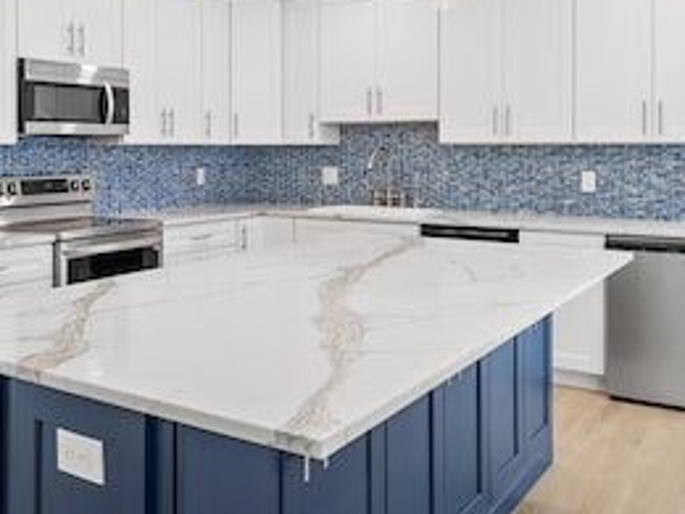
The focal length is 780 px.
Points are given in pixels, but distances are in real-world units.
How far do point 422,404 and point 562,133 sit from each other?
2710 mm

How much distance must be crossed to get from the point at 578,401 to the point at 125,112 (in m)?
2.93

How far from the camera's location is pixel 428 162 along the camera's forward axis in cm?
524

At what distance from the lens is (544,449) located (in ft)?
11.0

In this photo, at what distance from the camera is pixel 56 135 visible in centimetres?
424

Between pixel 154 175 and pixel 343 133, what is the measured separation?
1.38 meters

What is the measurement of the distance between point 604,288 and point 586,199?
72 centimetres

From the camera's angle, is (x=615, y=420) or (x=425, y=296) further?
(x=615, y=420)

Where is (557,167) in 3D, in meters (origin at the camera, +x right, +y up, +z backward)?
(1.30, 0.57, -4.82)

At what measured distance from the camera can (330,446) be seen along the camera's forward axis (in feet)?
3.82

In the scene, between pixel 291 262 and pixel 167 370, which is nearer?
pixel 167 370

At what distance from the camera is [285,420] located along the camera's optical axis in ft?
4.01

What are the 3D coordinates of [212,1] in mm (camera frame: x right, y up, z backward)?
(-882, 1730, -4999)

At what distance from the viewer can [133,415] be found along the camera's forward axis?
4.66 feet

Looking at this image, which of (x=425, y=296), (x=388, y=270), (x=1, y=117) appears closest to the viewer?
(x=425, y=296)

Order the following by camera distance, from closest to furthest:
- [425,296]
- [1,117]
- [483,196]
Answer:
[425,296]
[1,117]
[483,196]

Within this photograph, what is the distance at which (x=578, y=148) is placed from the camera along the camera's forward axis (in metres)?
4.73

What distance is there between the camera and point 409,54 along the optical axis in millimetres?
4882

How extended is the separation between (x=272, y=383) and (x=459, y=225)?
3197 mm

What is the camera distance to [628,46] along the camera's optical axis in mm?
4250

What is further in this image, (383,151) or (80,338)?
(383,151)

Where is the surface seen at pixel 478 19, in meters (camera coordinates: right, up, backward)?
(0.82, 1.45, -4.61)

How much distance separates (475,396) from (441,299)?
0.56 metres
